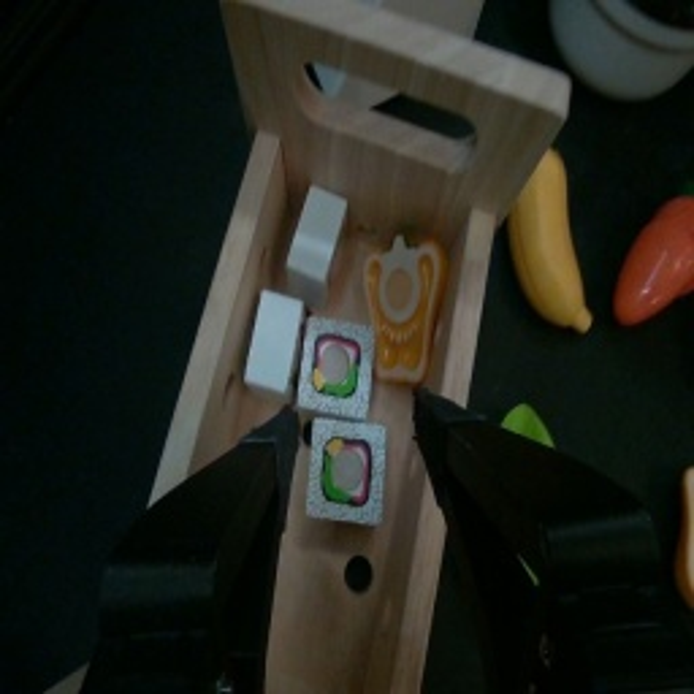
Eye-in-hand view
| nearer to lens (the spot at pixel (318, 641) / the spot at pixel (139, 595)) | The spot at pixel (139, 595) |
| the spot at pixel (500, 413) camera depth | 9.3 in |
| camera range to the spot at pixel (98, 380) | 9.3 in |
